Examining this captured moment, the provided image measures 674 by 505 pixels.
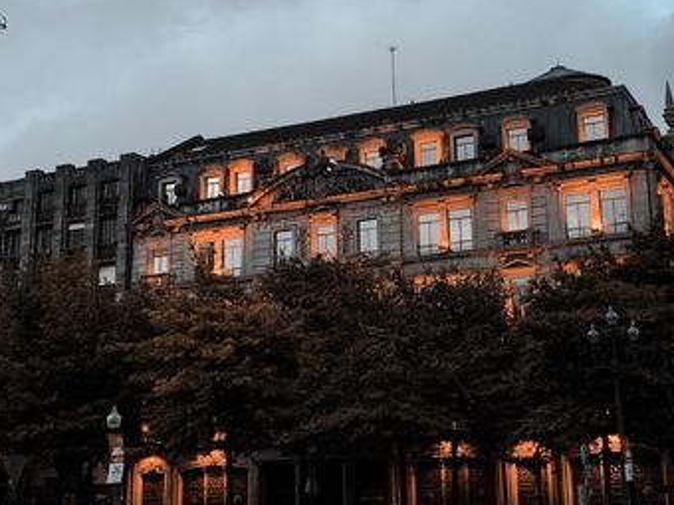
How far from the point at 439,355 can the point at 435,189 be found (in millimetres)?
14054

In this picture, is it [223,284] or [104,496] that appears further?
[104,496]

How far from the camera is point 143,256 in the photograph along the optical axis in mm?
57067

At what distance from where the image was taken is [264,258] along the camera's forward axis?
53.3 m

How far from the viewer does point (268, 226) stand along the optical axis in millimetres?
53674

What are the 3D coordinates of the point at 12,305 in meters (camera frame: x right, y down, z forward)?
(-12.01, 1.99, 40.84)

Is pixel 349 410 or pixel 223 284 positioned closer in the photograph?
pixel 349 410

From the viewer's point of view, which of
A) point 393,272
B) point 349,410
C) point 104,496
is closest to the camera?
point 349,410

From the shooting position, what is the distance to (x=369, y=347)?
36.7 m

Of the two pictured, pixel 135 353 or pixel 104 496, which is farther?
pixel 104 496

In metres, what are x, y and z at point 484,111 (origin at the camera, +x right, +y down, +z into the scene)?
(6.74, -6.46, 52.38)

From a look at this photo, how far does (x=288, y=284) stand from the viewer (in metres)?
41.7

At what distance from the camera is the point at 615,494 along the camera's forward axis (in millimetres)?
44403

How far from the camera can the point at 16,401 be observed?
126 ft

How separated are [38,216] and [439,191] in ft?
77.9

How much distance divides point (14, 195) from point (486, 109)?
2766cm

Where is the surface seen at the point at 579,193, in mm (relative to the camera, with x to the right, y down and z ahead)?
(10149, -2496, 48245)

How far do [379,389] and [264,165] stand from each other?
73.7 feet

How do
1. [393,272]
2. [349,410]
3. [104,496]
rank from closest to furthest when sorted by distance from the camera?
1. [349,410]
2. [393,272]
3. [104,496]

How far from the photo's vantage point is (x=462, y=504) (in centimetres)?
4718

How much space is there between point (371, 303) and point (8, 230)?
2998 cm

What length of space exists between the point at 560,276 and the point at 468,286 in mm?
3237

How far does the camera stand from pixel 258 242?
176 ft
